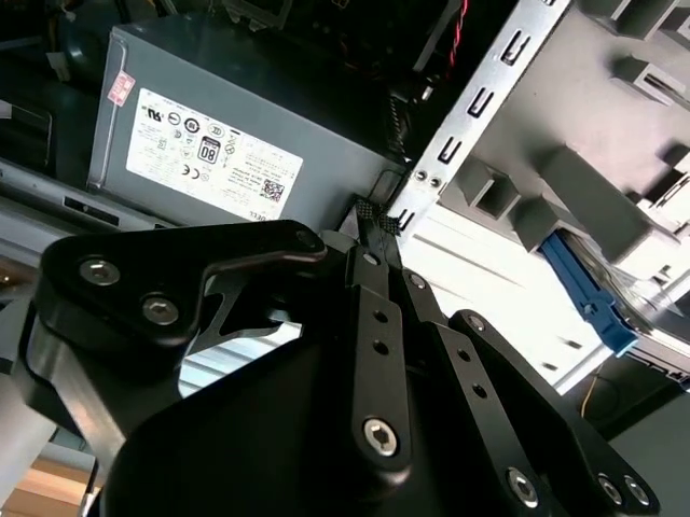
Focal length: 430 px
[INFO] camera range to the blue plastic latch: 11 inches
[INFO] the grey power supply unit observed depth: 8 inches
